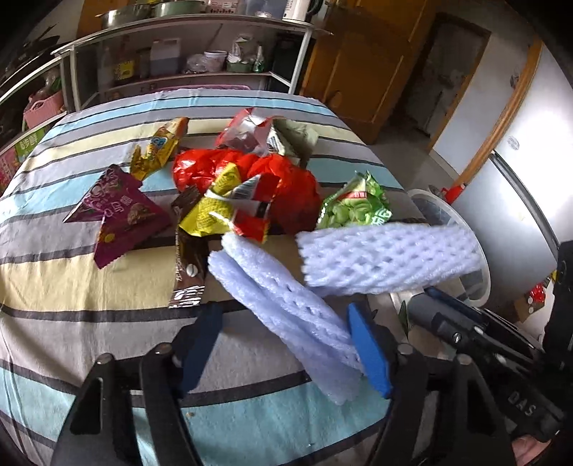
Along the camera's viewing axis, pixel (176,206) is 15.2 cm out.
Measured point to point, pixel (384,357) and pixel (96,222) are 20.6 cm apart.
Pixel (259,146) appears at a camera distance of 18.0 cm.
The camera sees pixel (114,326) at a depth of 9.6 cm.
